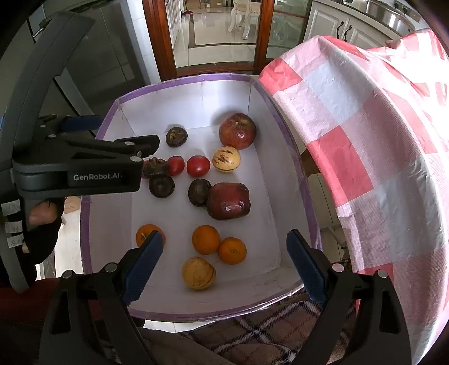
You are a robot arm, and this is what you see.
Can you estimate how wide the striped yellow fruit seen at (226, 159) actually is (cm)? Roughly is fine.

4 centimeters

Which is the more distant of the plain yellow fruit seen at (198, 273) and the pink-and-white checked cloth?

The plain yellow fruit

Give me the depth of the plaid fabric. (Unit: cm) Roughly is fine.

15 centimeters

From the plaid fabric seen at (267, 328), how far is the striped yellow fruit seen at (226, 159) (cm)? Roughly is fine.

25 centimeters

